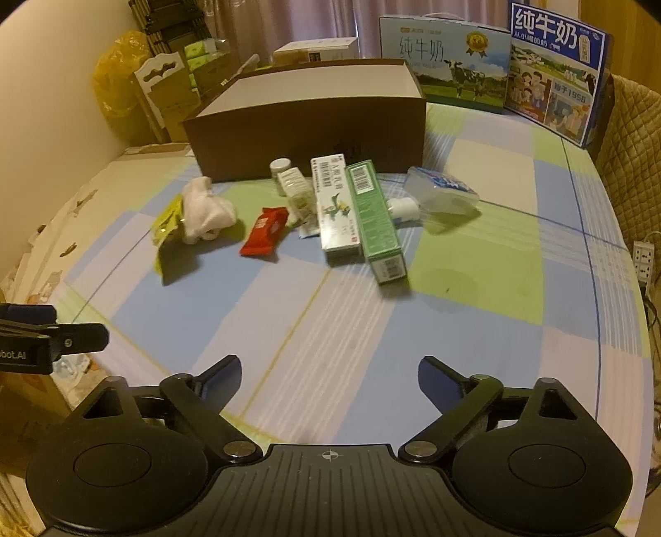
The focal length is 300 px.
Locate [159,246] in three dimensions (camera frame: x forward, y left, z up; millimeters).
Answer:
(331, 205, 49)

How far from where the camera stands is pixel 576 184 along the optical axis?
0.380 m

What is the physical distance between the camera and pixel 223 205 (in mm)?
348

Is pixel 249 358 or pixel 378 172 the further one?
pixel 378 172

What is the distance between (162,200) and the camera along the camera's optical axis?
0.459 meters

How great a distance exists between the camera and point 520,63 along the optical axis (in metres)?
0.445

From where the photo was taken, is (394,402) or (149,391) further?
(394,402)

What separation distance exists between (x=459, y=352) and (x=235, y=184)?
39.4 cm

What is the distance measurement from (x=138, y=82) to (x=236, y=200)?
3.212 ft

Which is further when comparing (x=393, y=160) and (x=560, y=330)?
(x=393, y=160)

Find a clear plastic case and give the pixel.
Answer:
(442, 192)

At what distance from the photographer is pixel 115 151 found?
42.52 inches

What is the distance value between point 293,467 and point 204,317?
28.1cm

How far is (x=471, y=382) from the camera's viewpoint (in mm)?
89

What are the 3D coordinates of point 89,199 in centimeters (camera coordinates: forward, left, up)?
(94.1, 97.7, 35.7)

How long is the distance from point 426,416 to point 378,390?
0.154ft

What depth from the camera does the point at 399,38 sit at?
0.480 m

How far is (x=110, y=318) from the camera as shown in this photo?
0.312 metres
